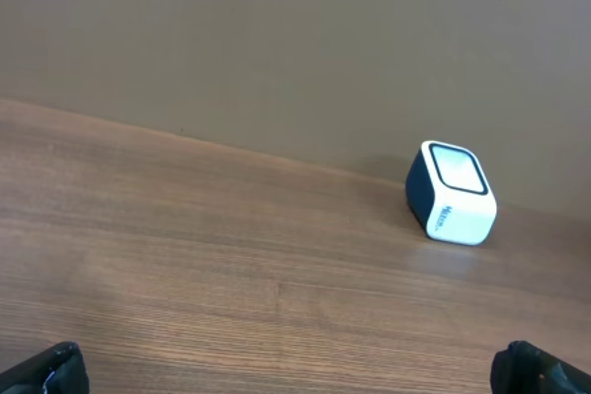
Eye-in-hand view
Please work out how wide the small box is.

Best guess: 11.5 cm.

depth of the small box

Close to 52.3 cm.

